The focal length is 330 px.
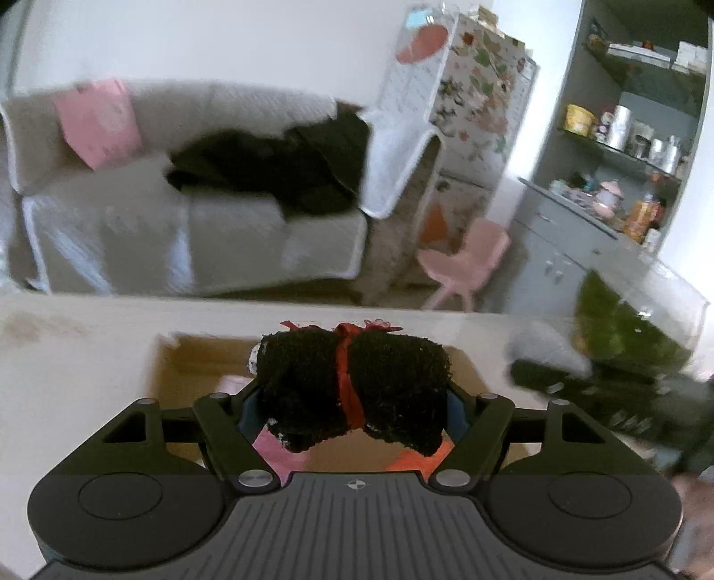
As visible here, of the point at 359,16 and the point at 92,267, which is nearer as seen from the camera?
the point at 92,267

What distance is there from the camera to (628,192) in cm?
107.9

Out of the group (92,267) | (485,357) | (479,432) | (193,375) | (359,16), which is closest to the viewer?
(479,432)

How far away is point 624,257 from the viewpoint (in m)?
0.47

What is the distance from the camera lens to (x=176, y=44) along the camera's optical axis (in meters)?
0.98

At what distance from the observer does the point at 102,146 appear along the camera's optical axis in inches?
33.84

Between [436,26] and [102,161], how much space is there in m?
1.42

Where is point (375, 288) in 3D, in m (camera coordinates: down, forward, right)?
(-0.067, 1.296, 0.072)

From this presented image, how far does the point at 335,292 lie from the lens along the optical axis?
1229 millimetres

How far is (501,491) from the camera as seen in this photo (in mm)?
53

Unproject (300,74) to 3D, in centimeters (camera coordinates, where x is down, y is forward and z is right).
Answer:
(-108.5, 128.8, -26.1)

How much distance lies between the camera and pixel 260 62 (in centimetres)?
118.7

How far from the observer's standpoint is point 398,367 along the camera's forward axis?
11.6cm

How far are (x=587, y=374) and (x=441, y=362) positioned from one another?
0.10 m

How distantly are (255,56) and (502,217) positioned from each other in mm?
1366

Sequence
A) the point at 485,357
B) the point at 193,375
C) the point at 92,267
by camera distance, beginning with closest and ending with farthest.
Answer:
the point at 193,375 → the point at 485,357 → the point at 92,267

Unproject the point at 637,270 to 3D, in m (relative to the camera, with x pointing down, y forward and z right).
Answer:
(-0.064, 0.444, 0.504)

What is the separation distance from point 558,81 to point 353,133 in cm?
96.1

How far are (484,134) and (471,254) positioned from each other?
54.4 centimetres

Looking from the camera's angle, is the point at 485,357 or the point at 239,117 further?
the point at 239,117

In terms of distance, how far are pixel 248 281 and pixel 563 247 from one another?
45.78 inches

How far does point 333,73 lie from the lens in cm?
133.7

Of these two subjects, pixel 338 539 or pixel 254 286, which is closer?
pixel 338 539
